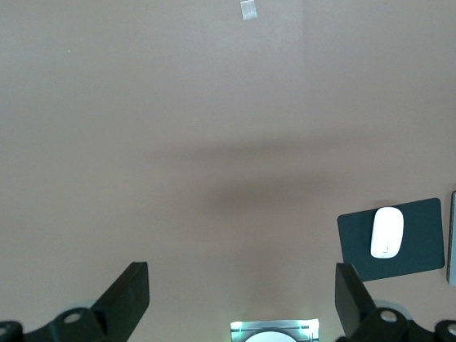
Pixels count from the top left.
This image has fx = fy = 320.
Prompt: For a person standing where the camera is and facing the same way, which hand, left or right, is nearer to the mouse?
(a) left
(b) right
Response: (b)

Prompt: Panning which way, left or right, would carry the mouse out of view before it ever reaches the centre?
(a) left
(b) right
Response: (a)

